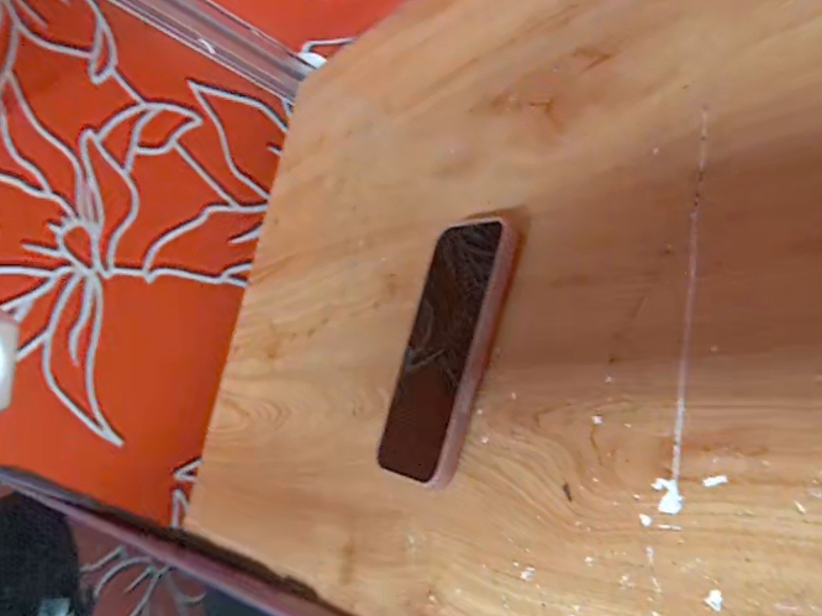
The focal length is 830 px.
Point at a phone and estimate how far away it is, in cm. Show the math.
Pixel: (469, 274)
Endpoints: (410, 478), (485, 217)
Apparent span = √((485 - 410)² + (478 - 217)²) = 272 px
Actual span ≈ 14.8 cm
Distance = focal length × actual span / apparent span = 830 × 14.8 / 272 = 45.2 cm
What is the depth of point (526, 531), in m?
0.403
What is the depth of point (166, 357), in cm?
84.3
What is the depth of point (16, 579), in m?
0.181
